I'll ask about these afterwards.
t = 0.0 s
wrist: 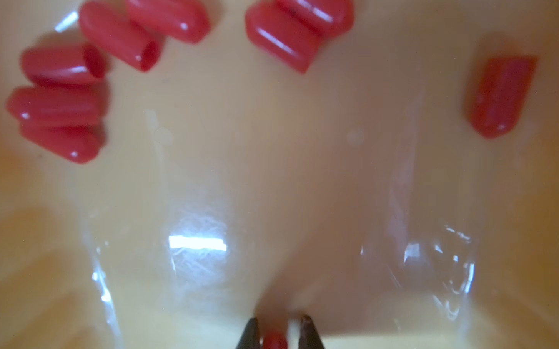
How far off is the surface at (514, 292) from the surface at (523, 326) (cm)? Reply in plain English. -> distance from the surface at (523, 326) to the surface at (514, 292) is roughly 0.9 centimetres
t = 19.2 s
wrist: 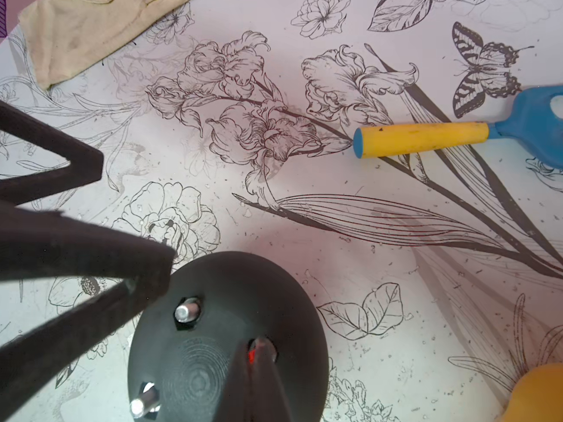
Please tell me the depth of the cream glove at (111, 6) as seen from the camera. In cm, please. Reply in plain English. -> The range from the camera to the cream glove at (111, 6) is 32.5 centimetres.
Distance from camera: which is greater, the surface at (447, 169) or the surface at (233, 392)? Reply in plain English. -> Of the surface at (447, 169) and the surface at (233, 392), the more distant from the viewpoint is the surface at (447, 169).
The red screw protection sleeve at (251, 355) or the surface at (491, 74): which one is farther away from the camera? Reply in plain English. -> Of the red screw protection sleeve at (251, 355) and the surface at (491, 74), the more distant from the viewpoint is the surface at (491, 74).
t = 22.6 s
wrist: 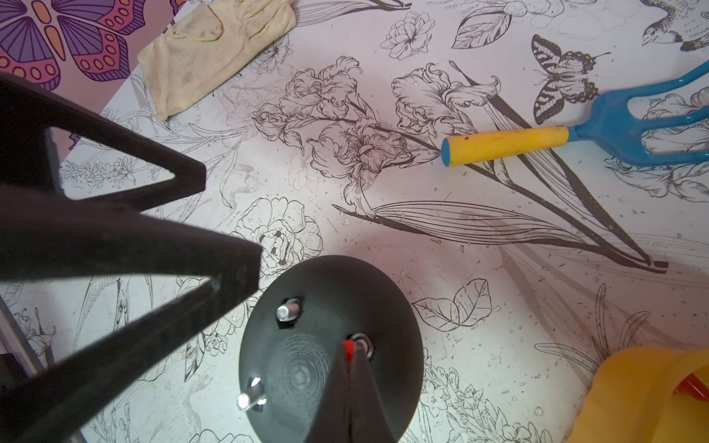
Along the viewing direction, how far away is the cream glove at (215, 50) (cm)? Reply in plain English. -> The distance between the lens and the cream glove at (215, 50) is 34.4 centimetres.
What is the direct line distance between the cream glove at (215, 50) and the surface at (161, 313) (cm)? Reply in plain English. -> From the cream glove at (215, 50) to the surface at (161, 313) it is 39.2 centimetres.
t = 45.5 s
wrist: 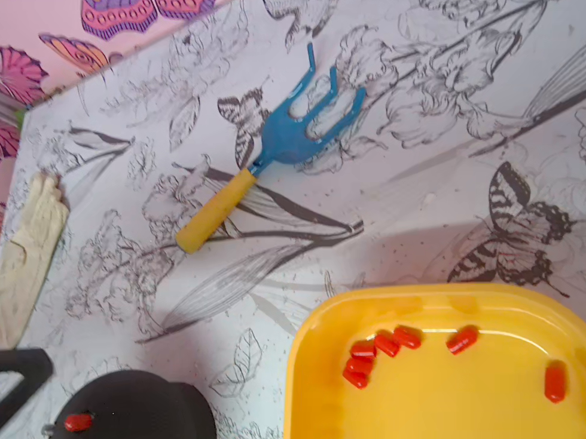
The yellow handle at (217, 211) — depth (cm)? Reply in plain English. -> The yellow handle at (217, 211) is at a depth of 39.2 centimetres.
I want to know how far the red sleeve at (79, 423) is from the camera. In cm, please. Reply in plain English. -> The distance from the camera to the red sleeve at (79, 423) is 26.1 centimetres.
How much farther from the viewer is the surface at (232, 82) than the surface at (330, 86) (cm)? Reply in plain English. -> Seen from the camera, the surface at (232, 82) lies further off than the surface at (330, 86) by about 6.9 centimetres.
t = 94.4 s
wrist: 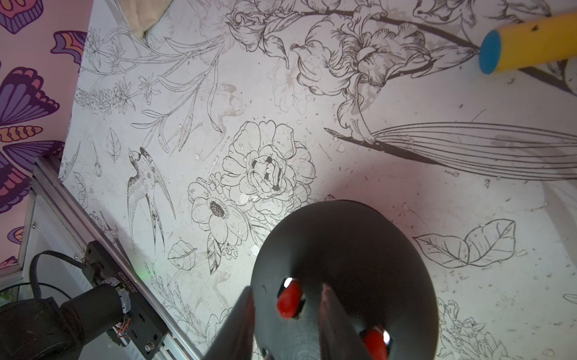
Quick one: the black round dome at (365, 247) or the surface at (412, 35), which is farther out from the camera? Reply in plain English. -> Depth comparison of the surface at (412, 35) and the black round dome at (365, 247): the farther is the surface at (412, 35).
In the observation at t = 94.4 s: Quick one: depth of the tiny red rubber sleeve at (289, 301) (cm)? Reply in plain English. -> The depth at the tiny red rubber sleeve at (289, 301) is 9.1 centimetres.
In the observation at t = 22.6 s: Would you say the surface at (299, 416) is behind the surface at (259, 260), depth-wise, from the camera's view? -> yep
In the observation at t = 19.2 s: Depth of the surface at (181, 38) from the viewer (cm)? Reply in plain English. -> From where the picture was taken, the surface at (181, 38) is about 31.4 centimetres away.
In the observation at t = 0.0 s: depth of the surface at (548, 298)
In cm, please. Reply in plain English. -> Measured from the camera, the surface at (548, 298) is 7.0 centimetres away.
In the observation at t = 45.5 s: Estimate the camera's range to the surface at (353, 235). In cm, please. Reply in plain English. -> The image puts the surface at (353, 235) at a depth of 33.4 centimetres.
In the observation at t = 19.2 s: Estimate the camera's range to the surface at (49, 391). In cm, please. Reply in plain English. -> Seen from the camera, the surface at (49, 391) lies at a depth of 24.2 centimetres.
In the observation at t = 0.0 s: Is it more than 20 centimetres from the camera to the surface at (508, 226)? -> nope
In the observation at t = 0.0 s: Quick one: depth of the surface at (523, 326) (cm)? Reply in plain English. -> The surface at (523, 326) has a depth from the camera of 7.7 centimetres.
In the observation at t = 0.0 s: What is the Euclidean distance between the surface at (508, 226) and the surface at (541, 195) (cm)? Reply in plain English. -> The surface at (508, 226) and the surface at (541, 195) are 1.2 centimetres apart.
